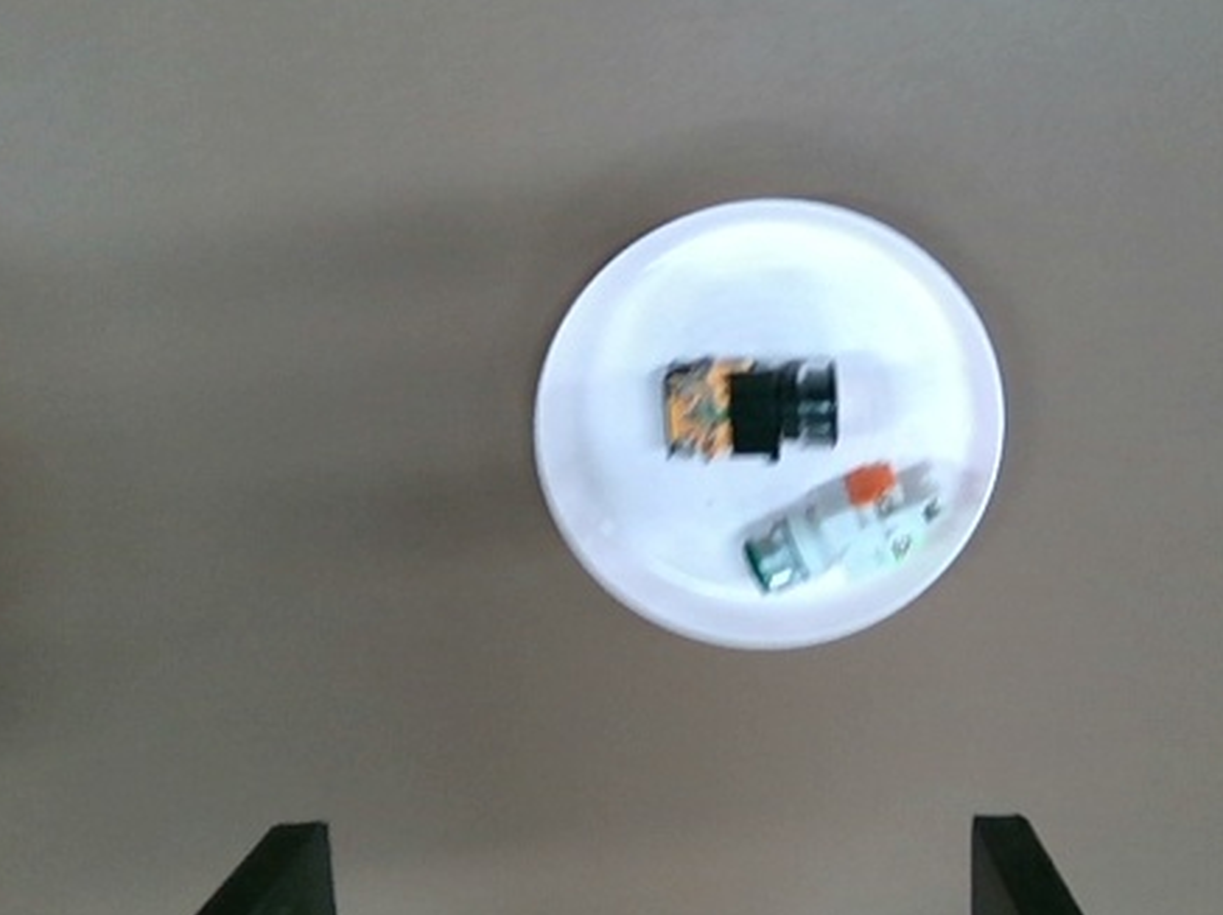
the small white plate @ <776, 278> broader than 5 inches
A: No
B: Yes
B

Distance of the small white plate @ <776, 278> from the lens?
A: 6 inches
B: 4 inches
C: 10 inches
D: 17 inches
D

